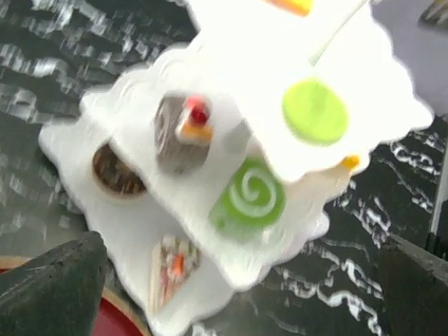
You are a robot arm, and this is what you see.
Width of the green disc at (316, 114) please. Measure in metres. Tell me briefly.
To grasp the green disc at (316, 114), the gripper must open about 0.043 meters.

Tell me how far into the scene the green disc at (316, 114) sits, measured from the camera. Measure in metres. Tell me briefly.
The camera is separated from the green disc at (316, 114) by 0.277 meters.

